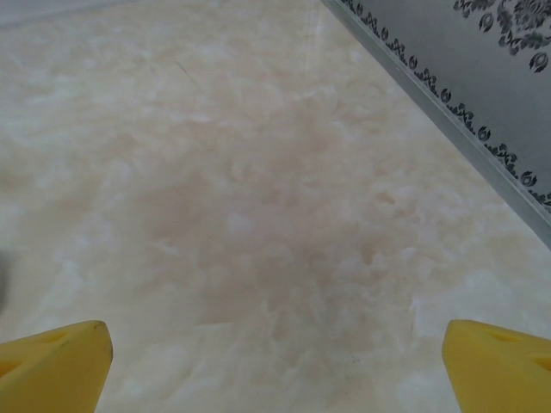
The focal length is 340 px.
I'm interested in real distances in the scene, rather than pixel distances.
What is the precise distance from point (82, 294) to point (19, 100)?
210 mm

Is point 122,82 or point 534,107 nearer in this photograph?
point 534,107

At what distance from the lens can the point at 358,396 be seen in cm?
18.3

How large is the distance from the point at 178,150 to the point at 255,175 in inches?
2.67

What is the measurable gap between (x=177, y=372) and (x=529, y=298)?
0.713 ft

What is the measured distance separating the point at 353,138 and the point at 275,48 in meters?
0.14

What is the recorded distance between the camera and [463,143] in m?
0.34

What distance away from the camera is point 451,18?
1.043 feet

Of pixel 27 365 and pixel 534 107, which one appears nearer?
pixel 27 365

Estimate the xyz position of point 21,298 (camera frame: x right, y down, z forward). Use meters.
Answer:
(-0.159, 0.056, 0.210)

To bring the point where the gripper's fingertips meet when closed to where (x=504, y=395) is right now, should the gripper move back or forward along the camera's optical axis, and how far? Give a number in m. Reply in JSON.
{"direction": "back", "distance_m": 0.023}

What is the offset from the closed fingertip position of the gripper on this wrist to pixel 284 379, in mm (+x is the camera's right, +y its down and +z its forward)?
(4, 59, 94)

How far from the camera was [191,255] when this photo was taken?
0.739 feet

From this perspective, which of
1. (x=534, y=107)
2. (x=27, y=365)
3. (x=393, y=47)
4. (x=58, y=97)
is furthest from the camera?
(x=393, y=47)

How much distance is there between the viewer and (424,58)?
0.36 m

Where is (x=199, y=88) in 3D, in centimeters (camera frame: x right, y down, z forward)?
(-7.0, -11.2, 31.1)

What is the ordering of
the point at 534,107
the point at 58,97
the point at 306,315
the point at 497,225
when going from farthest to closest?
the point at 58,97, the point at 534,107, the point at 497,225, the point at 306,315

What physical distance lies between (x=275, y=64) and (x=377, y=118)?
114 millimetres

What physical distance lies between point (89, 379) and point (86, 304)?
0.14 m

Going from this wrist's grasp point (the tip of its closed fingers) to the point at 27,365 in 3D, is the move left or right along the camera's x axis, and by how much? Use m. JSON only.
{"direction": "left", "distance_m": 0.051}

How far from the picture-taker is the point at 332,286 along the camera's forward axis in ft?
0.70

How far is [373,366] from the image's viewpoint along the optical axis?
7.48 inches

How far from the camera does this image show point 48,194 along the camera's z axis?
0.25 metres

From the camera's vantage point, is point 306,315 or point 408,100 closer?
point 306,315

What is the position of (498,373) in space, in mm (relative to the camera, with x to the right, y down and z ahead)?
(48, 35, 72)

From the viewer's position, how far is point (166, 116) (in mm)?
292

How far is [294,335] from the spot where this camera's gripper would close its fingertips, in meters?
0.11
